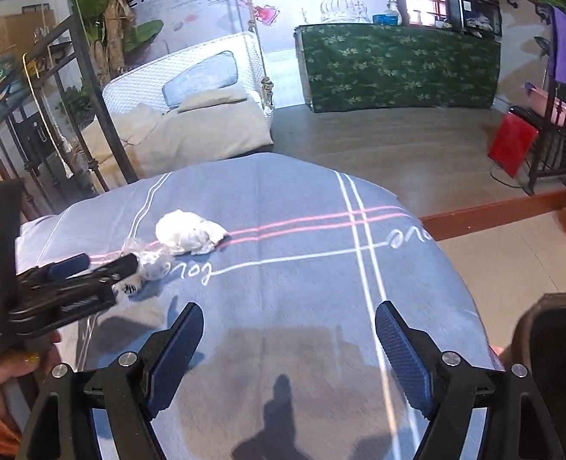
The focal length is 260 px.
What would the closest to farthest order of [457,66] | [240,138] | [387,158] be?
[240,138]
[387,158]
[457,66]

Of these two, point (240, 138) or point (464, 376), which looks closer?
point (464, 376)

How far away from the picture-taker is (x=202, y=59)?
1335 millimetres

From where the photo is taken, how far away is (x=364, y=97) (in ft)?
5.850

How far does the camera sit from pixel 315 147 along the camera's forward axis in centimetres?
148.5

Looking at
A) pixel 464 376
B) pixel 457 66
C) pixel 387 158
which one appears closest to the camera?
pixel 464 376

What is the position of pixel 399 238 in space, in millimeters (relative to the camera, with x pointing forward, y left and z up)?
(240, -113, -8)

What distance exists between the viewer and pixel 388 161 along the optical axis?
4.076ft

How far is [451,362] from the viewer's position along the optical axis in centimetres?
6.4

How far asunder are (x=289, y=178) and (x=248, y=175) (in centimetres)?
6.7

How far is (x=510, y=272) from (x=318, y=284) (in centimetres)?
106.2

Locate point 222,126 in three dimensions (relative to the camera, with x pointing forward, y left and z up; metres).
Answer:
(1.121, 0.274, 0.470)

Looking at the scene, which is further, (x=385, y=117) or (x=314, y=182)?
(x=385, y=117)

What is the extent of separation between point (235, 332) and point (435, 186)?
3.759ft

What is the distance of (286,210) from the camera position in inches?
11.90

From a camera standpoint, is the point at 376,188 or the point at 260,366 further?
the point at 376,188

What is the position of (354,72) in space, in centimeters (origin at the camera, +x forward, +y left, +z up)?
(166.6, -51.9, 117.4)

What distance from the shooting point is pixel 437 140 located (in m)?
1.355

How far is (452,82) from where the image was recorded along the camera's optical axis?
1623 millimetres

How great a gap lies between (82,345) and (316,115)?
2000 millimetres

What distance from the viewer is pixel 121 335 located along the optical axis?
220 mm

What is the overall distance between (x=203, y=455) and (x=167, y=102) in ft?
5.680

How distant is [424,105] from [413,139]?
743 millimetres
